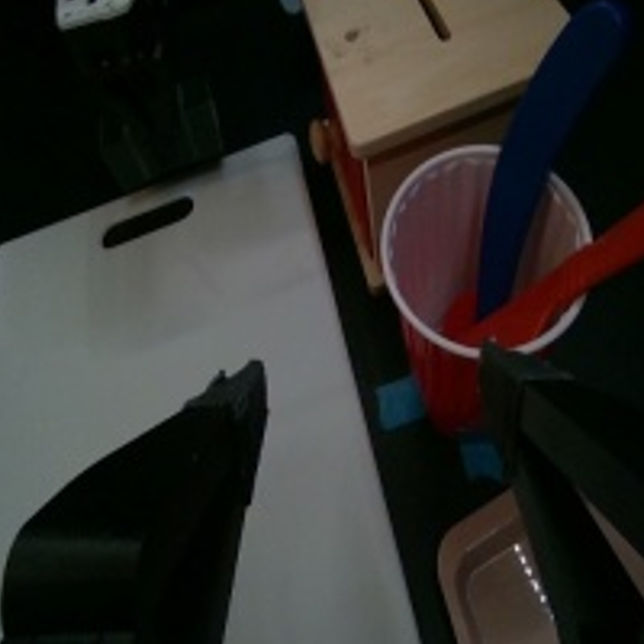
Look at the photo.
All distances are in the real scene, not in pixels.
Input: Measure the straight-line distance from pixel (542,629) to pixel (532,336).
Output: 4.7 in
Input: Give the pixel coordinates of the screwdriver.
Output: not in view
Input: From the camera, how far is pixel (140,130)?
Output: 14.8 in
Input: Find the depth of the red cup at (468,243).
Output: 11.6 in
